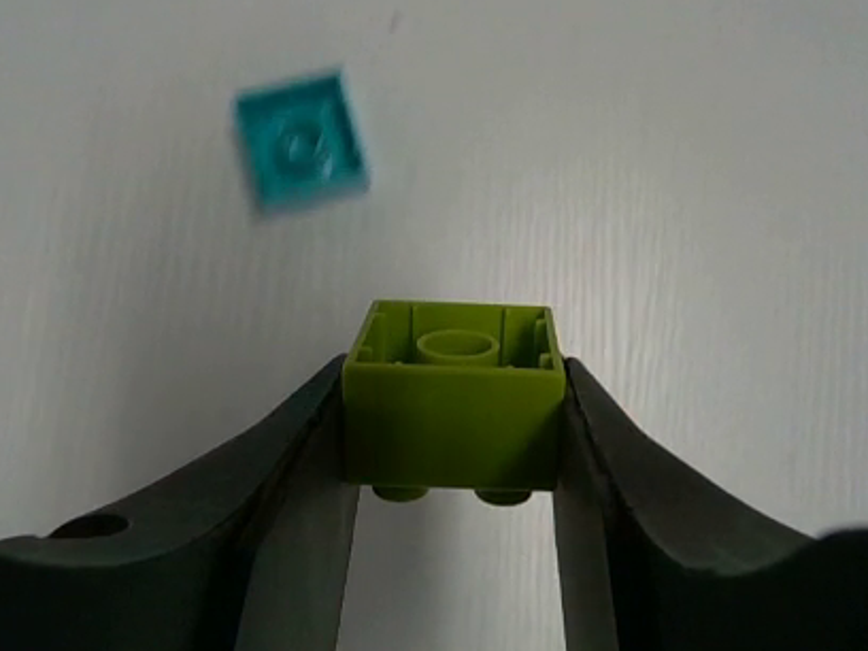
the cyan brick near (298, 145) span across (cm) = 3.3
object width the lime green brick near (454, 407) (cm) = 3.3
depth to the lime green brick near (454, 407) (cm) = 12.1
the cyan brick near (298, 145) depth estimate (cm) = 23.9
